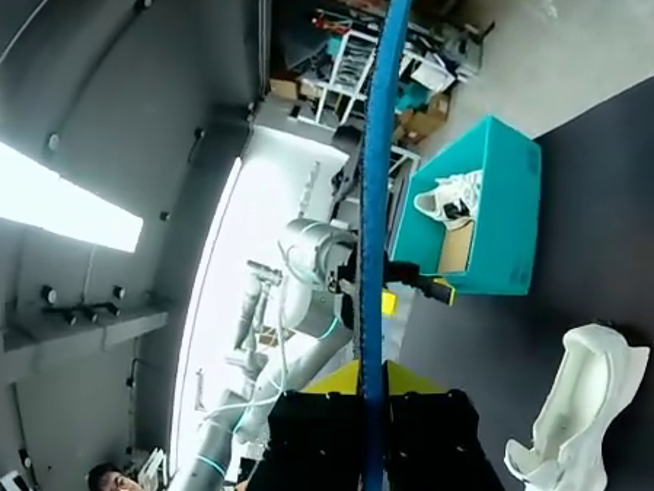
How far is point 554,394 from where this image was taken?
0.236m

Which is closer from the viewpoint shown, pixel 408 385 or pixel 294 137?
pixel 408 385

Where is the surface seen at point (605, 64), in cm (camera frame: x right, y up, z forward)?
(144.7, 102.2, 90.9)

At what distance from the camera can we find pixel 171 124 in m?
3.613

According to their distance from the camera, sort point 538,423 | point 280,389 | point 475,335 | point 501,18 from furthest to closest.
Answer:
point 501,18
point 280,389
point 475,335
point 538,423

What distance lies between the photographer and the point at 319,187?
4.852 metres

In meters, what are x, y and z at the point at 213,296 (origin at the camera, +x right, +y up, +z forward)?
(-1.829, -0.792, 4.609)

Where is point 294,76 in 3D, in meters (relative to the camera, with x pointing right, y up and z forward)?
(-0.575, 2.575, 4.186)

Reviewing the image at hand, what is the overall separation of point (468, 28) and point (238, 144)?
3875 mm

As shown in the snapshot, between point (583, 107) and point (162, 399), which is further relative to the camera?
point (162, 399)

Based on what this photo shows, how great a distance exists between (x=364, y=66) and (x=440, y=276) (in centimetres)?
347.3

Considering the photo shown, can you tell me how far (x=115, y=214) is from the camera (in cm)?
180.6

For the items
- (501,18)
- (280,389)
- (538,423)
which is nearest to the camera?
(538,423)

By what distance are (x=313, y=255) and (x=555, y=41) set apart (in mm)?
2333

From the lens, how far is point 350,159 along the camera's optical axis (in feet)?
14.921

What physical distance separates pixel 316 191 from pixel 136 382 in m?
4.596

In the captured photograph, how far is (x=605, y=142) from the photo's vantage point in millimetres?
309

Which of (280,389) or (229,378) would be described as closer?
(280,389)

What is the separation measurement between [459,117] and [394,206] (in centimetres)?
201.6

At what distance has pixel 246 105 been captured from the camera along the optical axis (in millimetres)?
4875

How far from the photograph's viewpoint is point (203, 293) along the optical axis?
15.083 ft

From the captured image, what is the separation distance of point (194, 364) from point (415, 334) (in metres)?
4.733

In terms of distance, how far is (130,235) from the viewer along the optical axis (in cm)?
209.4
